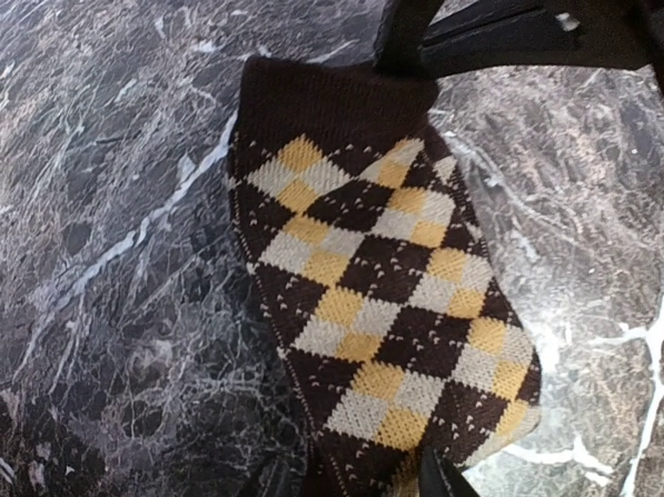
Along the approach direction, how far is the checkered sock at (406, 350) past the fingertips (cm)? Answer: 3 centimeters
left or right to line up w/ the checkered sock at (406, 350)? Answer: Right
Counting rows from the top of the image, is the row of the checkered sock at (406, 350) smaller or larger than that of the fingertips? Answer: Smaller
